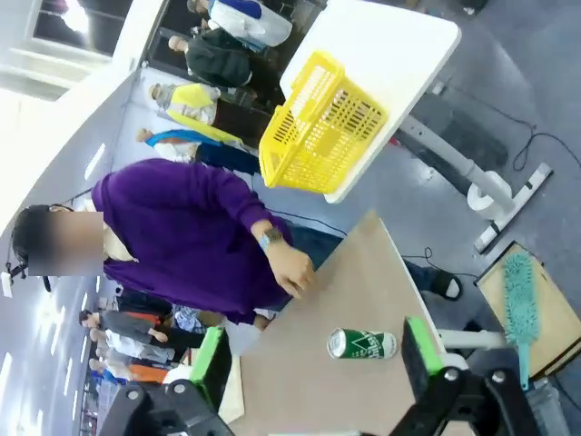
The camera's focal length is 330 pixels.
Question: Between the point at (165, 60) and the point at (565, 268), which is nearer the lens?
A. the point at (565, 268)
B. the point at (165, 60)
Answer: A

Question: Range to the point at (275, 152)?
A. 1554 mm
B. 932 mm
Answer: B

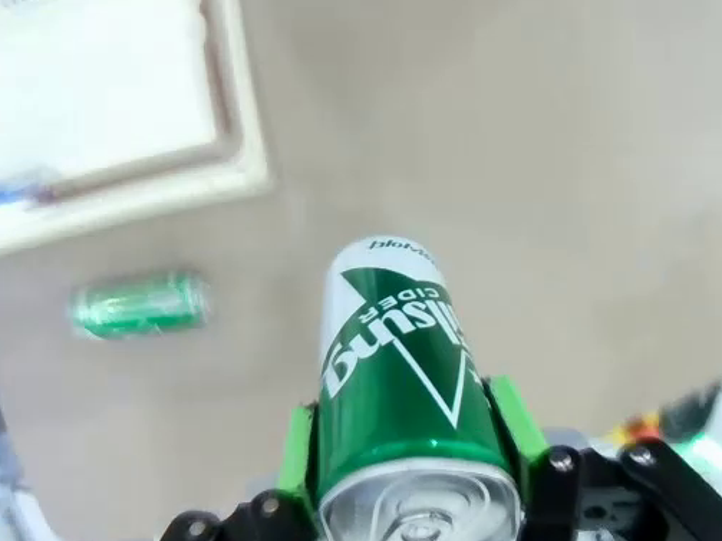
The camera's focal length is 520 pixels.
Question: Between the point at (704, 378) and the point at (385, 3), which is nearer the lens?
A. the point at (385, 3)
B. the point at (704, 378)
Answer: A

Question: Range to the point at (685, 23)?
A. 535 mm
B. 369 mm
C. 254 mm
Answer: A

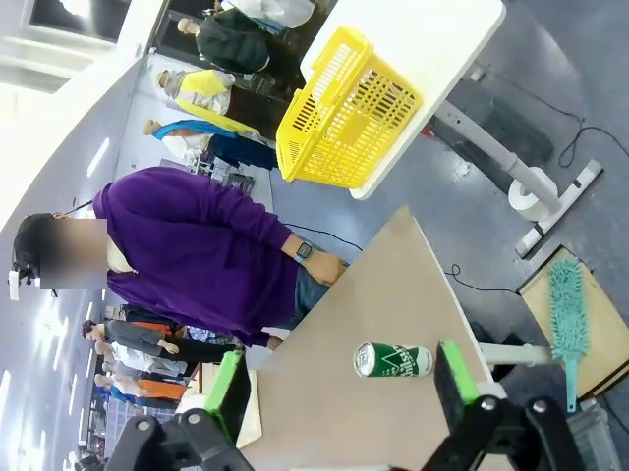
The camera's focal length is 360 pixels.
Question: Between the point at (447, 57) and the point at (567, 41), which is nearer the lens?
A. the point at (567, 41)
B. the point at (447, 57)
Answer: B

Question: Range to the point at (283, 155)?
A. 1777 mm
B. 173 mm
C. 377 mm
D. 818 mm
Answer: D

